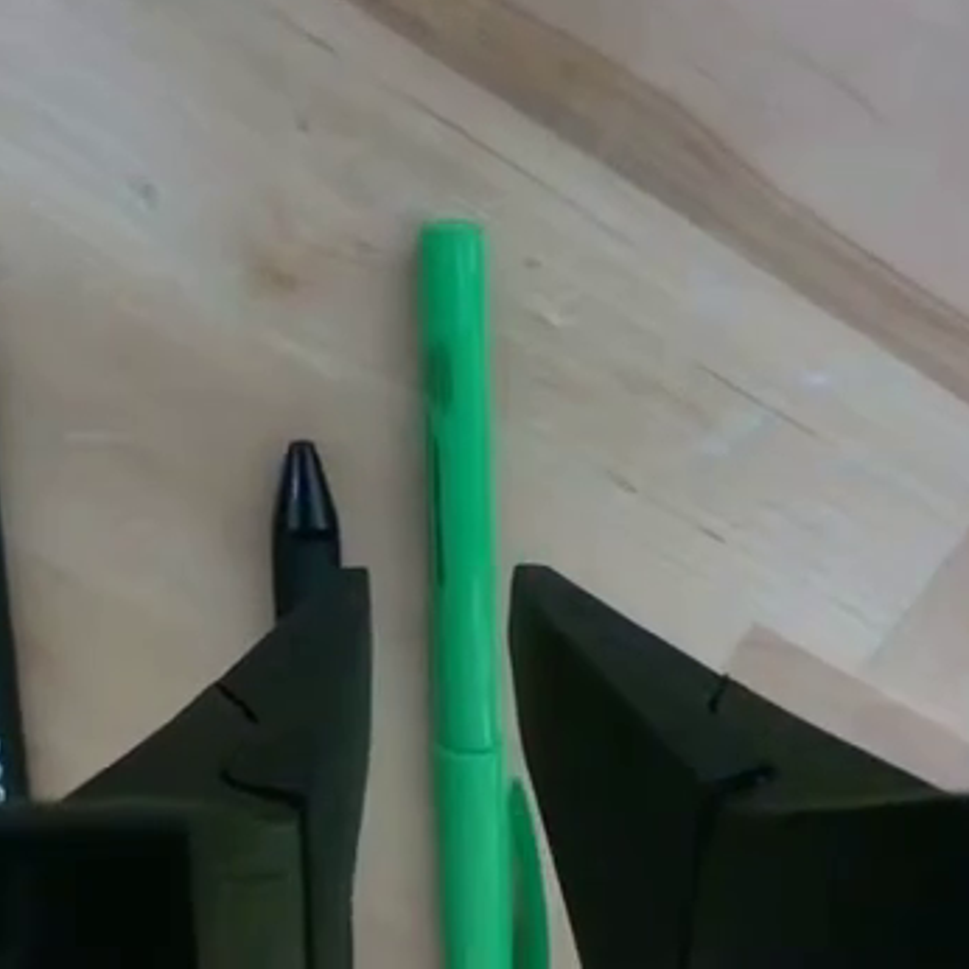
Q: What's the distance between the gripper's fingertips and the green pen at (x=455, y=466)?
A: 1.0 inches.
